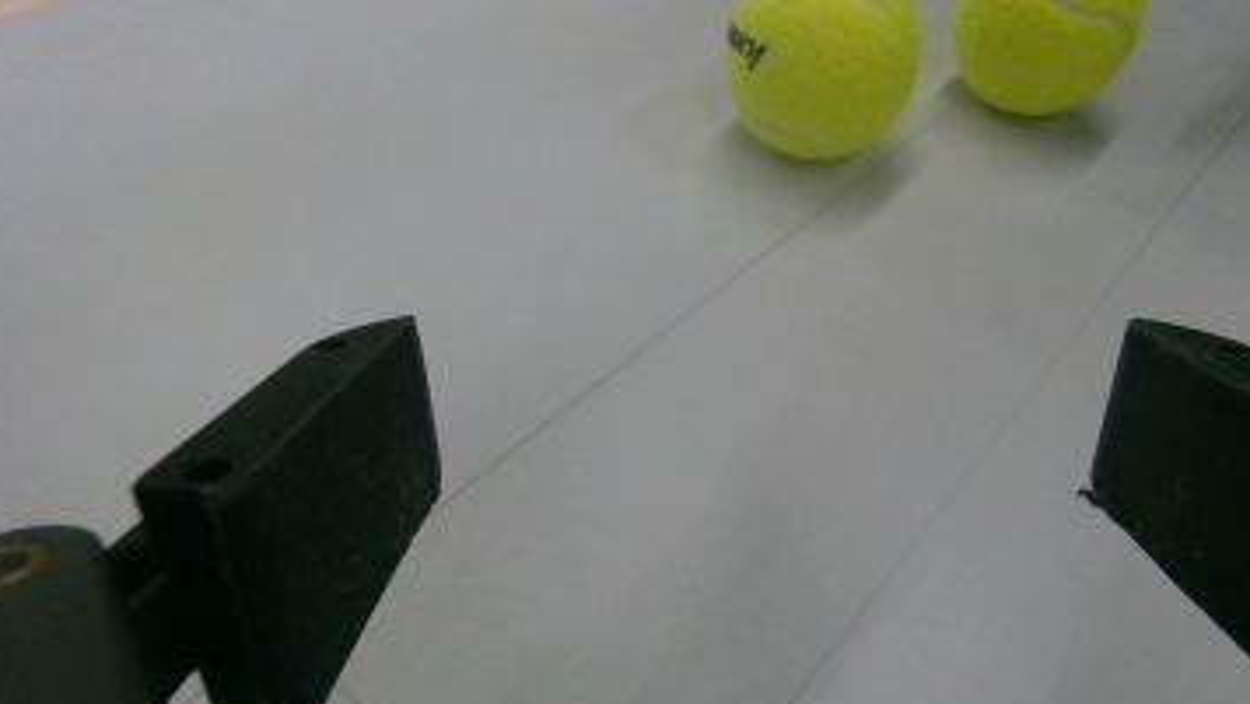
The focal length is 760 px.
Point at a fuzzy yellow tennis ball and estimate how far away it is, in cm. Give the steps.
Pixel: (824, 54)
Opposite edges: (726, 78), (915, 78)
Span in pixels = 915 − 726 = 189 px
Physical span ≈ 6.2 cm
Depth = focal length × physical span ÷ span in pixels = 760 × 6.2 ÷ 189 = 24.9 cm
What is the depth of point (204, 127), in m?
0.262
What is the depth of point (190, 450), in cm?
6.7
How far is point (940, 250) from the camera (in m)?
0.256
